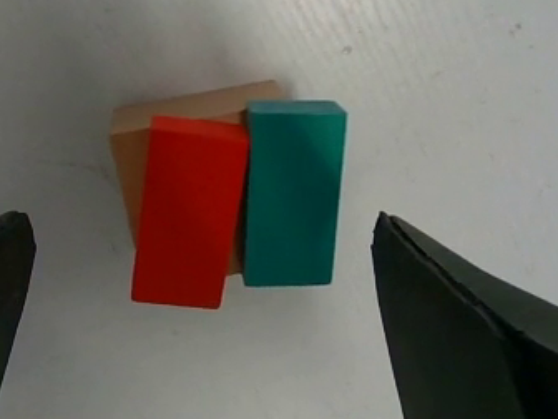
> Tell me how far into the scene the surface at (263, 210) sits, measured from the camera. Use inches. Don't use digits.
Seven inches
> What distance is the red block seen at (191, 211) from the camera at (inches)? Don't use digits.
Seven inches
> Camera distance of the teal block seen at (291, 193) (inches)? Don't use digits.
Seven inches
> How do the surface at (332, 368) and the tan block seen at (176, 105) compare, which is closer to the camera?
The tan block seen at (176, 105)
